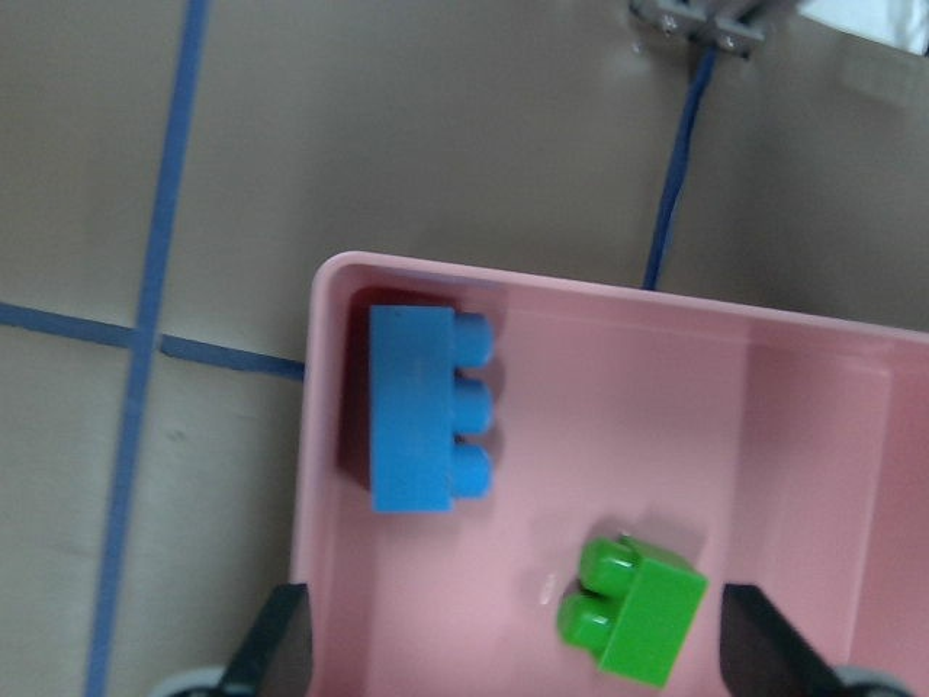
### Looking at the gripper camera image, is the green block at column 633, row 610 wider than 1.4 inches? Answer in JSON.
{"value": true}

### If the robot picked up the blue block at column 424, row 405, would it need to carry it left or right to reach the green block at column 633, row 610? Answer in JSON.
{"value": "right"}

### Can you confirm whether the blue block at column 424, row 405 is wider than 1.2 inches? Answer in JSON.
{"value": true}

